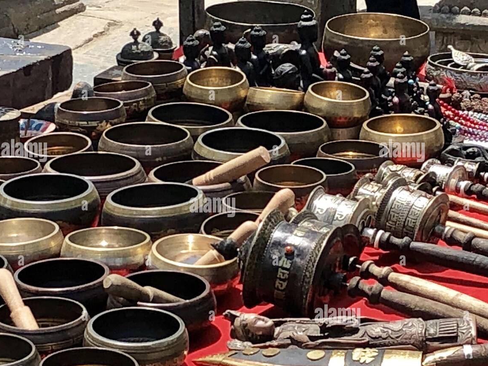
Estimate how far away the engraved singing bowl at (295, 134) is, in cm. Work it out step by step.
Opposite edges: (247, 113), (315, 155)
Real size ≈ 31.9 cm
Size in pixels = √((315 − 247)² + (155 − 113)²) = 80 px
Focal length ≈ 1040 px
Distance from the camera = focal length × real size ÷ size in pixels = 1040 × 31.9 ÷ 80 = 414.7 cm
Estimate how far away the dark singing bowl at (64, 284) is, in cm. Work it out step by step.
Opposite edges: (14, 273), (107, 299)
Real size ≈ 28.0 cm
Size in pixels = √((107 − 14)² + (299 − 273)²) = 97 px
Distance from the camera = focal length × real size ÷ size in pixels = 1040 × 28.0 ÷ 97 = 300.2 cm
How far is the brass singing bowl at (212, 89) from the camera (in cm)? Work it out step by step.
Opposite edges: (182, 89), (248, 89)
Real size ≈ 27.7 cm
Size in pixels = 248 − 182 = 66 px
Distance from the camera = focal length × real size ÷ size in pixels = 1040 × 27.7 ÷ 66 = 436.5 cm
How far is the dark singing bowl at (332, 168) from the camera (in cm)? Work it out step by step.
Opposite edges: (300, 158), (347, 195)
Real size ≈ 21.1 cm
Size in pixels = √((347 − 300)² + (195 − 158)²) = 60 px
Distance from the camera = focal length × real size ÷ size in pixels = 1040 × 21.1 ÷ 60 = 365.7 cm
